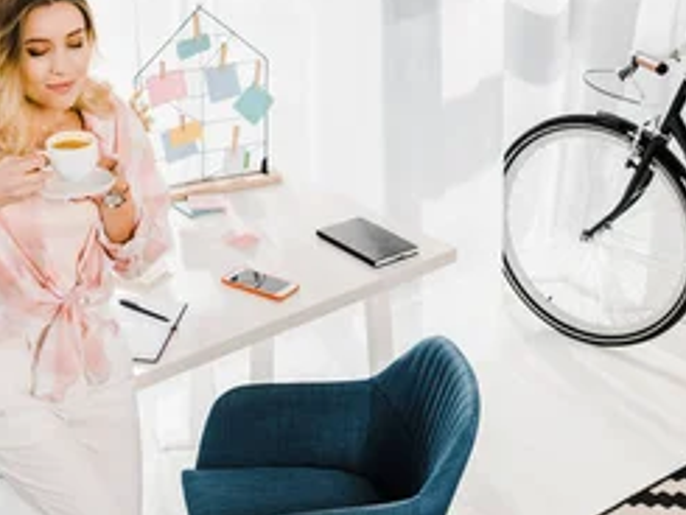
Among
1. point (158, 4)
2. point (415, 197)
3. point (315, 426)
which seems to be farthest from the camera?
point (415, 197)

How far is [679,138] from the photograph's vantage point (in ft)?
13.5

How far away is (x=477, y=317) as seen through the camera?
4.52m

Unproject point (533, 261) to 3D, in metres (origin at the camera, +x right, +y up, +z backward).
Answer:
(0.51, -0.01, -4.64)

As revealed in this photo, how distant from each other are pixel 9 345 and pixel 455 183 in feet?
6.63

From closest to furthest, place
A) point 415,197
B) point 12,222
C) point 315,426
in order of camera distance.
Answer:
point 12,222
point 315,426
point 415,197

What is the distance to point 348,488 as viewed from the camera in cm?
302

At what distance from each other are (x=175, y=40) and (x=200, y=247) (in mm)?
579

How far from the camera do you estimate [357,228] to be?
338 cm

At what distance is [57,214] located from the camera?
260 cm

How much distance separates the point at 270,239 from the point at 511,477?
36.2 inches

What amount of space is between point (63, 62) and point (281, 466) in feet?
3.00

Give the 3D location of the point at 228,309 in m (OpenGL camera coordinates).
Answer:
(-0.21, -0.09, -3.07)

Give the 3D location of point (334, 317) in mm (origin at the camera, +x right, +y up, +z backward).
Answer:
(-22, -151, -4255)

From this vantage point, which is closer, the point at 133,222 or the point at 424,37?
the point at 133,222

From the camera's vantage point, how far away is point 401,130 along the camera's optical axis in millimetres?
4222

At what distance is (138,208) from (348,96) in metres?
1.49

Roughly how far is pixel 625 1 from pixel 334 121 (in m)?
0.91

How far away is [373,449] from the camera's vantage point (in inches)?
120

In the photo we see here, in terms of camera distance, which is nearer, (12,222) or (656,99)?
(12,222)

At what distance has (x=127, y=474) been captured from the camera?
108 inches

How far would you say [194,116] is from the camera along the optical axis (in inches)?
145

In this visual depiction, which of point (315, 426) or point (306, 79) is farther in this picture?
point (306, 79)
